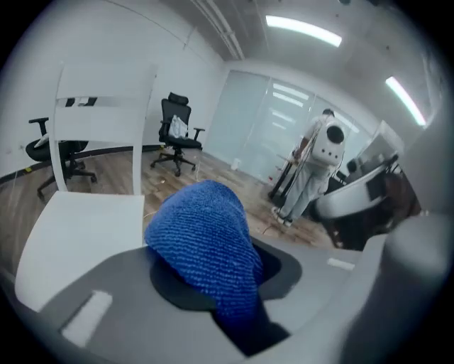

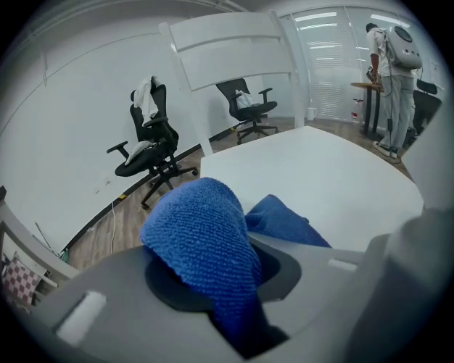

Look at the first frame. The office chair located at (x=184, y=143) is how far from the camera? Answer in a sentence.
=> In camera coordinates, the office chair located at (x=184, y=143) has a depth of 136 cm.
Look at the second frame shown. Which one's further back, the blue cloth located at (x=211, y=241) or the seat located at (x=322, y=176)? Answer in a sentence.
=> Of the blue cloth located at (x=211, y=241) and the seat located at (x=322, y=176), the more remote from the camera is the seat.
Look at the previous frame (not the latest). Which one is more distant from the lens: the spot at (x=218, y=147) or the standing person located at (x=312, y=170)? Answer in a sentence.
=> Between the spot at (x=218, y=147) and the standing person located at (x=312, y=170), the greater distance from the camera belongs to the spot at (x=218, y=147).
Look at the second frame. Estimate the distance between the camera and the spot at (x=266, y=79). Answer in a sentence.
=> The image puts the spot at (x=266, y=79) at a depth of 199 cm.
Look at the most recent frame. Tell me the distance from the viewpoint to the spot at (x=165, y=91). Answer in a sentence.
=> The spot at (x=165, y=91) lies at roughly 77 cm from the camera.
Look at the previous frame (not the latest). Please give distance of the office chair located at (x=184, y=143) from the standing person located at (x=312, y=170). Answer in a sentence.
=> The estimated distance from the standing person located at (x=312, y=170) to the office chair located at (x=184, y=143) is 160 cm.
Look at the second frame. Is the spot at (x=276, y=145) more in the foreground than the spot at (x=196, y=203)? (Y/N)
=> N
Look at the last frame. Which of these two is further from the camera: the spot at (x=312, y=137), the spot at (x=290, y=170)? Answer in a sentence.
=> Between the spot at (x=312, y=137) and the spot at (x=290, y=170), the one lying at greater depth is the spot at (x=312, y=137).
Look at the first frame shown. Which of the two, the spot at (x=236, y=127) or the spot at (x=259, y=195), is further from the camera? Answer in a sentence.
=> Depth comparison of the spot at (x=236, y=127) and the spot at (x=259, y=195): the farther is the spot at (x=236, y=127).
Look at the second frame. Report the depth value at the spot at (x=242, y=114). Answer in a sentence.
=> The camera is separated from the spot at (x=242, y=114) by 135 cm.
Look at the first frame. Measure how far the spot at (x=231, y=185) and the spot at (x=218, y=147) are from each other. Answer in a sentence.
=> As the crow flies, the spot at (x=231, y=185) to the spot at (x=218, y=147) is 150 cm.
